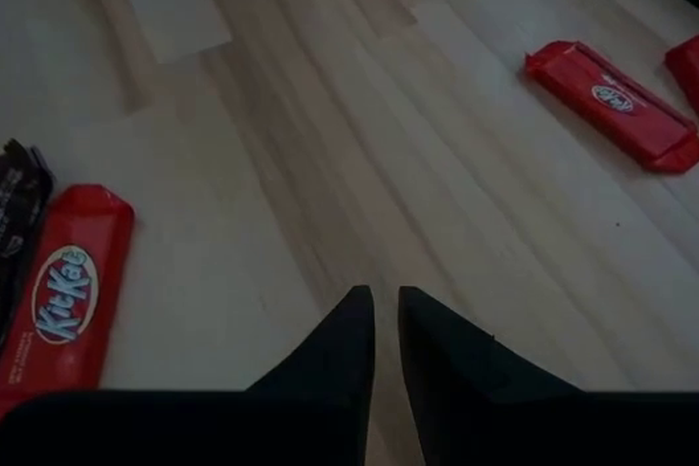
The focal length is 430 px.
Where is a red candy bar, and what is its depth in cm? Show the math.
Position in the image: (654, 134)
Edges: (545, 46), (693, 165)
Size in pixels = √((693 − 545)² + (165 − 46)²) = 190 px
Real size ≈ 8.9 cm
Depth = focal length × real size ÷ size in pixels = 430 × 8.9 ÷ 190 = 20.1 cm
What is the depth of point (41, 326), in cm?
14.8
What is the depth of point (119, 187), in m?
0.185
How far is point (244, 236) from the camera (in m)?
0.176
